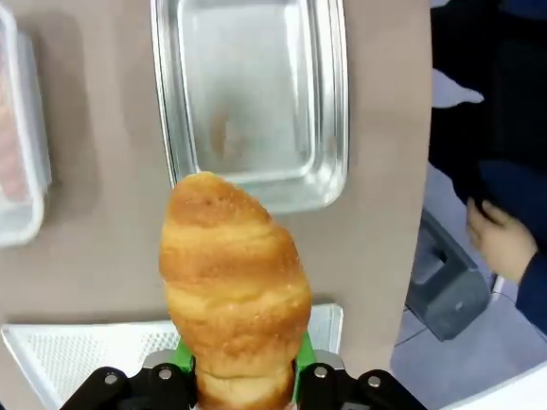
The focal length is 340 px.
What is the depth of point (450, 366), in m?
1.76
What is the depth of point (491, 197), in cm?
38.8
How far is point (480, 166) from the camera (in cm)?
38.9
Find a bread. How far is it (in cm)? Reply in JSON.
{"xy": [238, 293], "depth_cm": 10.0}
